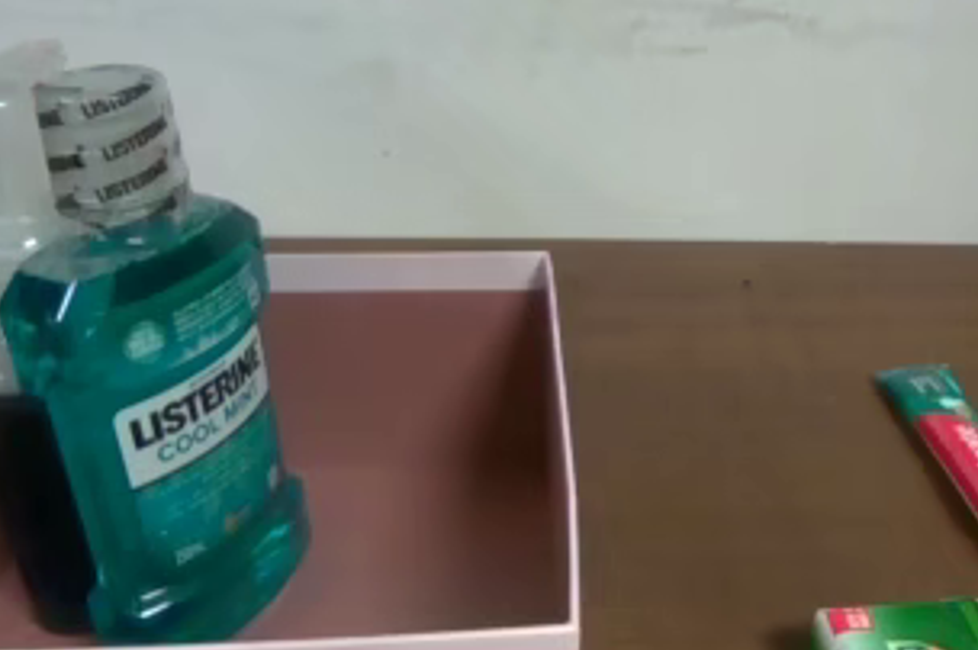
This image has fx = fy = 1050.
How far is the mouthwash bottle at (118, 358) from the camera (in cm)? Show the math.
Real span: about 6.1 cm
Edge pixels: (20, 375), (258, 336)
Span in pixels = sqrt((258 - 20)^2 + (375 - 336)^2) = 241 px
Depth = focal length * real span / span in pixels = 1050 * 6.1 / 241 = 26.6 cm
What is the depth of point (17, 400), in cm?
27.6
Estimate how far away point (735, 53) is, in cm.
58.4
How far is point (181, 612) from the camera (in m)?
0.310
